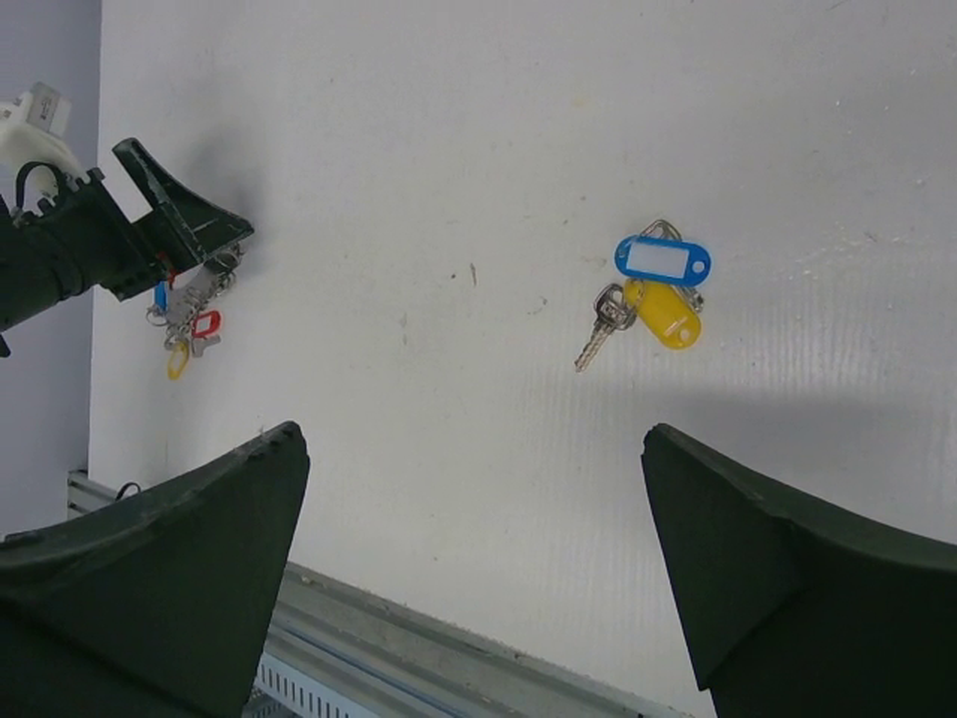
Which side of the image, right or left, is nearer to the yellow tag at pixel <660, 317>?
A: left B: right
B
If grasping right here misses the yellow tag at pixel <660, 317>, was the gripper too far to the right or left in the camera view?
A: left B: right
A
